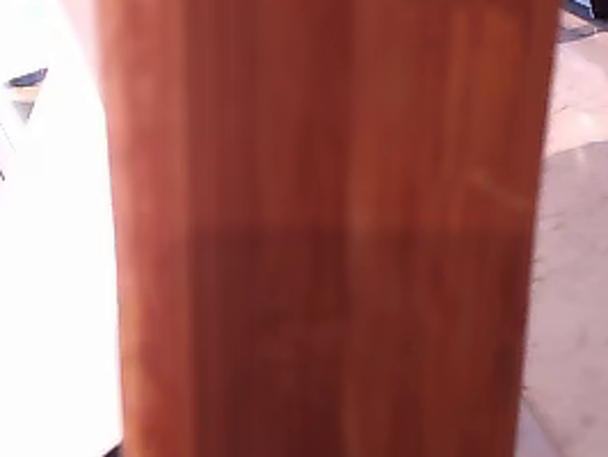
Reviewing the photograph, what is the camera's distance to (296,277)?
90 mm

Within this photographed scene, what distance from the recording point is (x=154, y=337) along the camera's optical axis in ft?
0.30

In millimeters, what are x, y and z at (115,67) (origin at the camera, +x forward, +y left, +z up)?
(84, 15, 13)

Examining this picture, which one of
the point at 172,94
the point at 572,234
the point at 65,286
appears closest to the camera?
the point at 172,94

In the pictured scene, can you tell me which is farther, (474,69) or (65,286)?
(65,286)

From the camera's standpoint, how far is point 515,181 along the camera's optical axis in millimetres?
88

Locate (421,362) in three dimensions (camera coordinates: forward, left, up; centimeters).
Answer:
(9.3, -1.1, -1.2)

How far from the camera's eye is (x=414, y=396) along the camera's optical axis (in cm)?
9.4

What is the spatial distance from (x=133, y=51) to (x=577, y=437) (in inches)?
10.02

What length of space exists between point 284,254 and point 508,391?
0.03 meters

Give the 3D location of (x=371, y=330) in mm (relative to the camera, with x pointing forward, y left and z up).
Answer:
(92, -6, -9)

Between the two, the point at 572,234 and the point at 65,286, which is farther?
the point at 65,286

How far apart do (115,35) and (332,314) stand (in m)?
0.03

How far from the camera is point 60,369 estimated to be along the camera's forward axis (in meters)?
0.46

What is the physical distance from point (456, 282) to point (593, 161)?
39.4 centimetres

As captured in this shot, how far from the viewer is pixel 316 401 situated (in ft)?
0.31

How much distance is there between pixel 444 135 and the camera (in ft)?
0.28

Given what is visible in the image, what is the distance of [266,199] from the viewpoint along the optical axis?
0.286ft

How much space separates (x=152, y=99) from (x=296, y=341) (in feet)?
0.08

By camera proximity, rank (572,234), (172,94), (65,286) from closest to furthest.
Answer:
(172,94) → (572,234) → (65,286)

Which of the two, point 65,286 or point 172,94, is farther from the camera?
point 65,286

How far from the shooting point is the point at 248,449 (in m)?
0.09
